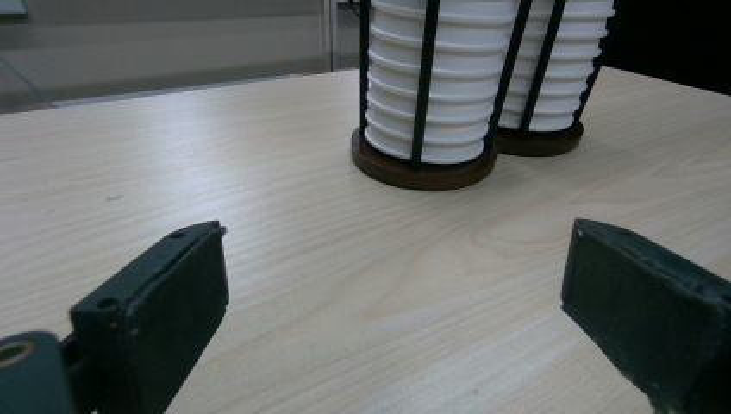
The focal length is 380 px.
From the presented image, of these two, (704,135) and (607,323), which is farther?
(704,135)

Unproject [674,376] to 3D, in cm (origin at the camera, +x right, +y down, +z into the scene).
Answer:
(5.3, 2.9, 6.4)

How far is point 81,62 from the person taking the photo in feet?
3.920

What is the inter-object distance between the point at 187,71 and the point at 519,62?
140.1 cm

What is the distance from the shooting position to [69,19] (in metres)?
1.131

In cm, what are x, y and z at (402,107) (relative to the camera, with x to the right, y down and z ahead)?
(2.2, -6.0, 22.6)

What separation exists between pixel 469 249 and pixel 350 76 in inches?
12.82

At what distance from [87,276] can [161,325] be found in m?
0.133

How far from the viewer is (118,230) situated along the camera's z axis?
0.194 meters

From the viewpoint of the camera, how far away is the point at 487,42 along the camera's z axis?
204 mm

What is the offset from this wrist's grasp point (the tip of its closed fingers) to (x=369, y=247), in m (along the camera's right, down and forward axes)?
(-0.007, 0.013, 0.078)

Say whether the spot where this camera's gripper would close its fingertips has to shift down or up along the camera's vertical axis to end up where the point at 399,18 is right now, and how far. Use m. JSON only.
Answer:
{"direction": "up", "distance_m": 0.112}

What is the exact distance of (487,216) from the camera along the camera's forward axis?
219 millimetres

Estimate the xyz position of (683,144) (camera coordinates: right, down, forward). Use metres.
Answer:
(0.271, -0.054, 0.316)

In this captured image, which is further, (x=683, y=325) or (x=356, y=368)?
(x=356, y=368)

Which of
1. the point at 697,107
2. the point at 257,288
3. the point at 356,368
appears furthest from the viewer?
the point at 697,107

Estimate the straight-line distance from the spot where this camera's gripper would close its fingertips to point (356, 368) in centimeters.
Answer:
5.7

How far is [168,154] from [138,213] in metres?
0.075

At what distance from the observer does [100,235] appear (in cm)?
19.0

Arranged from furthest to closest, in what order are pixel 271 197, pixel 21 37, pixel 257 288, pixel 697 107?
pixel 21 37
pixel 697 107
pixel 271 197
pixel 257 288

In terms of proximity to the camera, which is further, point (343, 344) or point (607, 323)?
point (343, 344)

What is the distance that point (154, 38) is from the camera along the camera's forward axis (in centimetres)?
126.5

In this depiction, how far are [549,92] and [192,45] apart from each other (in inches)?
55.03

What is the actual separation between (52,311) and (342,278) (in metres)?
0.118

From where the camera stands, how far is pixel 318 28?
1545mm

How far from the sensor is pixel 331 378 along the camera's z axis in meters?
0.132

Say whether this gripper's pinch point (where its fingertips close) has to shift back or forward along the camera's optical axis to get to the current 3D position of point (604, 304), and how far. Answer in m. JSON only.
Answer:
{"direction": "back", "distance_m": 0.035}
